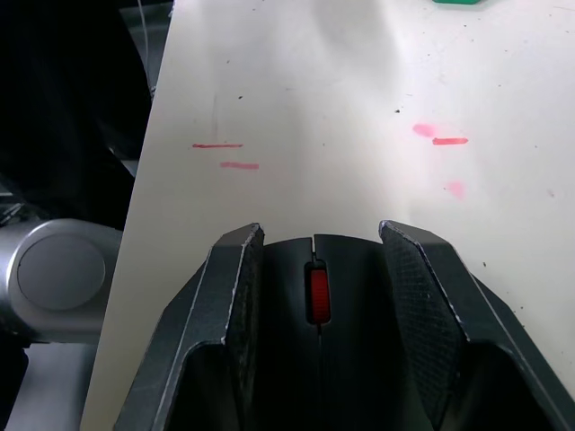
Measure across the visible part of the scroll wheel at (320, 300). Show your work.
True size ≈ 1.4 cm
Opposite edges: (319, 269), (321, 323)
Apparent size = sqrt((321 - 319)^2 + (323 - 269)^2) = 54 px
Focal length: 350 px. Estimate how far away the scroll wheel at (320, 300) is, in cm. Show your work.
Depth = focal length * true size / apparent size = 350 * 1.4 / 54 = 9.1 cm
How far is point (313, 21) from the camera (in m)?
0.173
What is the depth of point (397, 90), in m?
0.151
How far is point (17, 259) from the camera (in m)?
0.243
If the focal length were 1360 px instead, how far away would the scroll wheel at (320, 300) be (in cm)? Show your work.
Depth = focal length * true size / apparent size = 1360 * 1.4 / 54 = 35.3 cm
